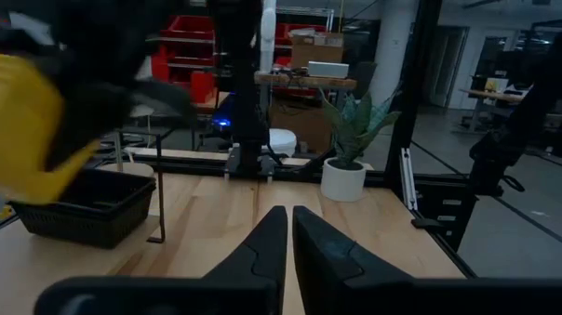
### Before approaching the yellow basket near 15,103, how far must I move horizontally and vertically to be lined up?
You'd go 17.8 cm left and 2.9 cm up.

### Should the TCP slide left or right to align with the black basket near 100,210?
The answer is left.

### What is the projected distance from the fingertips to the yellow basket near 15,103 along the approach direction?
Approx. 10.5 cm.

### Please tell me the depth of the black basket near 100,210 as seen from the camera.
Around 36.2 cm.

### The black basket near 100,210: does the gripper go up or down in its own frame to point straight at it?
It's down in the gripper's frame.

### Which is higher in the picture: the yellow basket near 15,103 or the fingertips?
The yellow basket near 15,103 is higher in the picture.

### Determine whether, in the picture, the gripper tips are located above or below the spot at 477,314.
The gripper tips appear above the spot at 477,314 in the picture.

